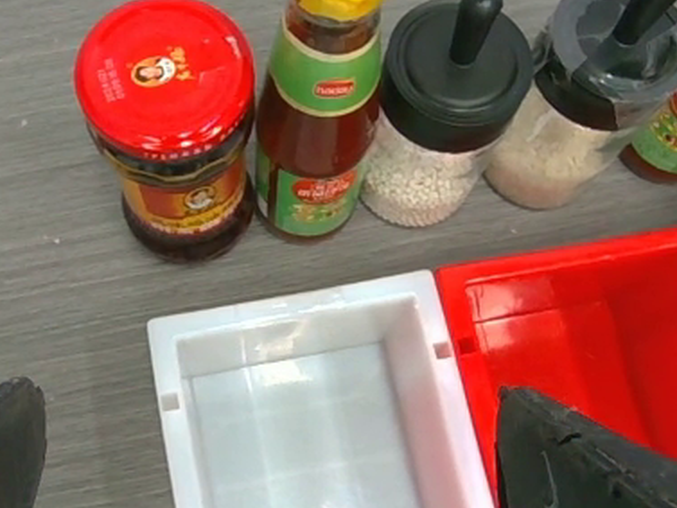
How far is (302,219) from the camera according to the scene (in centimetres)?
37.7

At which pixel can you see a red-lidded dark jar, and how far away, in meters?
(164, 76), 0.281 meters

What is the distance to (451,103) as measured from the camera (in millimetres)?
321

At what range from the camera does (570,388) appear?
39.6 cm

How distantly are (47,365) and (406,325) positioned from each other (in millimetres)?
178

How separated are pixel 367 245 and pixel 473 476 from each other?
15.0 centimetres

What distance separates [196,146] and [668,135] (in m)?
0.25

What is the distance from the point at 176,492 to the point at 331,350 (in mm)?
118

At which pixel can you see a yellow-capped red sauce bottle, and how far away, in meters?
[320, 83], 0.279 meters

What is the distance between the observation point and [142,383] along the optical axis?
1.230 ft

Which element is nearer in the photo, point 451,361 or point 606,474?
point 606,474

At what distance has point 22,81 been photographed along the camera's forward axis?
0.42 metres

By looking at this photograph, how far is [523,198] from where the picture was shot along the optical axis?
42.2 cm

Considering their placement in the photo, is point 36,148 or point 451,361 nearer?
point 451,361

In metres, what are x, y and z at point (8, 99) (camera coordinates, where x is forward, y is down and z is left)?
(0.420, -0.085, 0.182)

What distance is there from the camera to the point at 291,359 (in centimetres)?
38.2

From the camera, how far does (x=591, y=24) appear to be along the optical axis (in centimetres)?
33.8

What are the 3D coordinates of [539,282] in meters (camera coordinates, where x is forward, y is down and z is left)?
(0.349, 0.013, -0.088)
